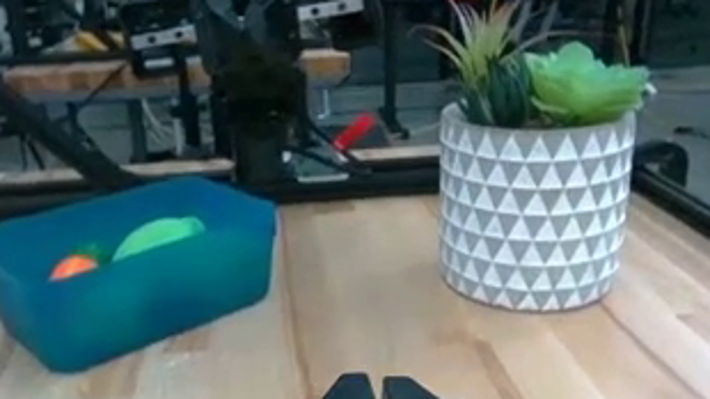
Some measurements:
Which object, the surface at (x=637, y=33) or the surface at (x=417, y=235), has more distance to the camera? the surface at (x=637, y=33)
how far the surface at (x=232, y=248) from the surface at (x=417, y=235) ~203mm
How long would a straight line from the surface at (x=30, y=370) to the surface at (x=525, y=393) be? ~300mm
